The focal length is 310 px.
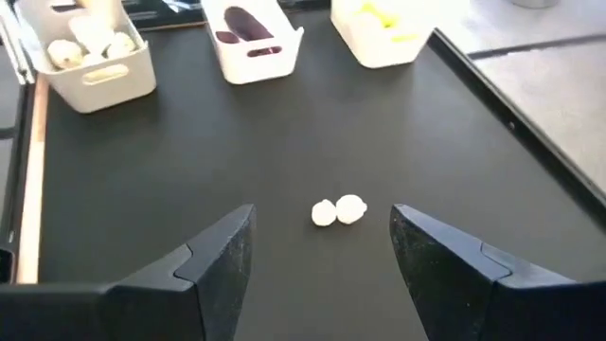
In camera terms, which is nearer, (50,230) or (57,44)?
(50,230)

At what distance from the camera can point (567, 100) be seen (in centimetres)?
200.1

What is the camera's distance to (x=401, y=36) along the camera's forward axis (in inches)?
20.99

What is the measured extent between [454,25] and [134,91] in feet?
8.566

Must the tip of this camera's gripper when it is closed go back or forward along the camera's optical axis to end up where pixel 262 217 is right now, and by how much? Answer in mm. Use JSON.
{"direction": "forward", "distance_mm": 282}

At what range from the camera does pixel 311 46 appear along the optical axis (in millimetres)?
598

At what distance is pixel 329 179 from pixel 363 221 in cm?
7.4

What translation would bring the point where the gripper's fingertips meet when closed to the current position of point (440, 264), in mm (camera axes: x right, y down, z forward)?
(24, 5, -33)

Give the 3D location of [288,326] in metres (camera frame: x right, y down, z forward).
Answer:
(-0.014, 0.166, 0.326)

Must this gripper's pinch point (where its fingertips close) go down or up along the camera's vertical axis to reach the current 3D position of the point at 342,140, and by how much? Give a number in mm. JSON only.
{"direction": "up", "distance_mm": 63}

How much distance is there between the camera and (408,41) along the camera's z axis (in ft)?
1.796

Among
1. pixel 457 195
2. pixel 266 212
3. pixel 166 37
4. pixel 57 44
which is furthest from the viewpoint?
pixel 166 37

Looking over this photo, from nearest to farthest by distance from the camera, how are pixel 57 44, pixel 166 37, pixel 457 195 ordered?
pixel 457 195, pixel 57 44, pixel 166 37

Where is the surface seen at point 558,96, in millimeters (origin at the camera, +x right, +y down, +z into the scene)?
(1695, -484, 2018)

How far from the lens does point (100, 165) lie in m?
0.410

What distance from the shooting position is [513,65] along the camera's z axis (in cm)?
216.6

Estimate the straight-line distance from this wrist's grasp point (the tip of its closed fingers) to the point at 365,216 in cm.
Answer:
30.8

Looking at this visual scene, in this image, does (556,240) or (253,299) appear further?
(556,240)

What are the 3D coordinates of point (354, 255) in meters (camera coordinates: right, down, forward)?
(0.064, 0.104, 0.375)

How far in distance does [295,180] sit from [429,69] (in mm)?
370

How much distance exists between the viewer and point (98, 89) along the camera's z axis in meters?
0.430

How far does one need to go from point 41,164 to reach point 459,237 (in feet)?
1.653

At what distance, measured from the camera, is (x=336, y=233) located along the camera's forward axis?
1.274 ft

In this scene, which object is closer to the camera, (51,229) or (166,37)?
(51,229)

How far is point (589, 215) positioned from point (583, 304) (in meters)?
0.551

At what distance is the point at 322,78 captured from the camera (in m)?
0.551

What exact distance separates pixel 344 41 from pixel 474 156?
332 mm
